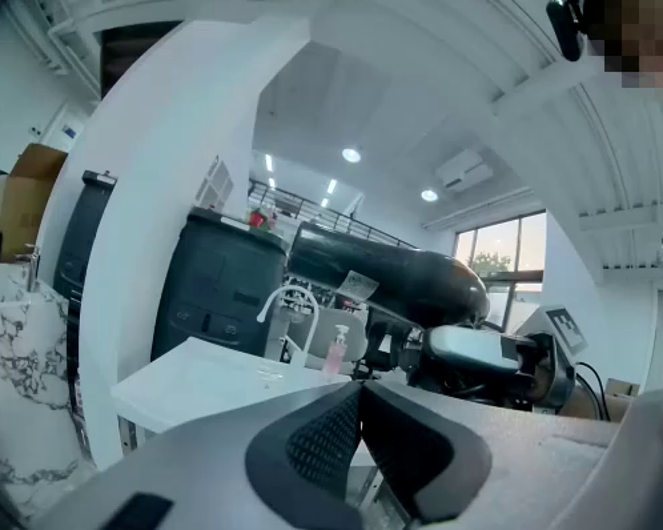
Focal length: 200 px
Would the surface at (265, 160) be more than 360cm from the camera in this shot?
yes

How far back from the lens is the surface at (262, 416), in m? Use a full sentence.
The distance from the camera to the surface at (262, 416) is 0.066m.

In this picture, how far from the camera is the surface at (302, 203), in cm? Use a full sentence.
From where the picture was taken, the surface at (302, 203) is about 650.9cm away.

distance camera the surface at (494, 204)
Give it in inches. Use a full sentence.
In camera coordinates, the surface at (494, 204) has a depth of 172.1in.

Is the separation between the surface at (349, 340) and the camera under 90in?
yes

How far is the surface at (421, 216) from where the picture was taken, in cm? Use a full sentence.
The surface at (421, 216) appears at a camera distance of 667.4cm.

